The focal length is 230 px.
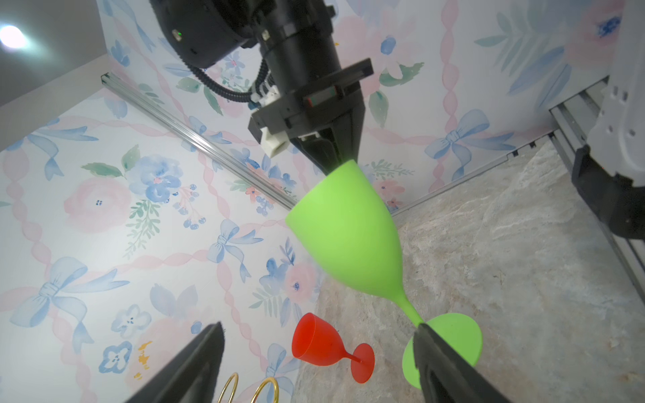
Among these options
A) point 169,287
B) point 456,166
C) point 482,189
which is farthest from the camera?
point 169,287

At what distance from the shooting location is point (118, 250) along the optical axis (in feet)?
1.961

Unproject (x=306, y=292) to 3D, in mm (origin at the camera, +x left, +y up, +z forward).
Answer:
(43, -297, 820)

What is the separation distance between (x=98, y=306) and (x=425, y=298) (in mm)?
750

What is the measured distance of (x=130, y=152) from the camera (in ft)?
2.269

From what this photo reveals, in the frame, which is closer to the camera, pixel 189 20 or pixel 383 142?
pixel 189 20

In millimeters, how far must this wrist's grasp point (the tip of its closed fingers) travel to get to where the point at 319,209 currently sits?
86

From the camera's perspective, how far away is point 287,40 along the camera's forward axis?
0.520 ft

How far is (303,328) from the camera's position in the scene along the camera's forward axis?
491mm

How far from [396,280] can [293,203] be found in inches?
29.40

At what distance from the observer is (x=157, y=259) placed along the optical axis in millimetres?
635

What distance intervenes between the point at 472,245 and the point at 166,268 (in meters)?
0.759

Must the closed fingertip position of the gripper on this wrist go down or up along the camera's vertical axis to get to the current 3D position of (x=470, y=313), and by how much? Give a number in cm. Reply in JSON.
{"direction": "down", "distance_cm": 11.9}

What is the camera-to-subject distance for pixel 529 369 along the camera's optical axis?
28.7 cm

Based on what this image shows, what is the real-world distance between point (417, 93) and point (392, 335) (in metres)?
0.488

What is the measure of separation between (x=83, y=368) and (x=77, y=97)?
688 millimetres

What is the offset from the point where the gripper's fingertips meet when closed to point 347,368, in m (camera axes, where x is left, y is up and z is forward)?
(-0.070, -0.310, 0.439)

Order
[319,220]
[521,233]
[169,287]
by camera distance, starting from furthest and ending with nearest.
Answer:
1. [169,287]
2. [521,233]
3. [319,220]

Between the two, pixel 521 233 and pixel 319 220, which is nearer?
pixel 319 220

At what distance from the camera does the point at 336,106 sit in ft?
0.547

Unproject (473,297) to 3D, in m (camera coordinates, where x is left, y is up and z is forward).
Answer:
(-0.266, -0.147, 0.386)

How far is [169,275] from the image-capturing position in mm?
635

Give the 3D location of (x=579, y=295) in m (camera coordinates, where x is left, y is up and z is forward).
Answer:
(-0.331, -0.105, 0.284)

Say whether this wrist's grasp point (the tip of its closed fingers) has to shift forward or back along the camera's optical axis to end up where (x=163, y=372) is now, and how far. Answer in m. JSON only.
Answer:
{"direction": "back", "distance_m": 0.027}

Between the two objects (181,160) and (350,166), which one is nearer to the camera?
(350,166)

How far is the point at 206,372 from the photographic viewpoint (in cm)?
8.1

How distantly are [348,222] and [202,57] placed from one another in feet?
0.619
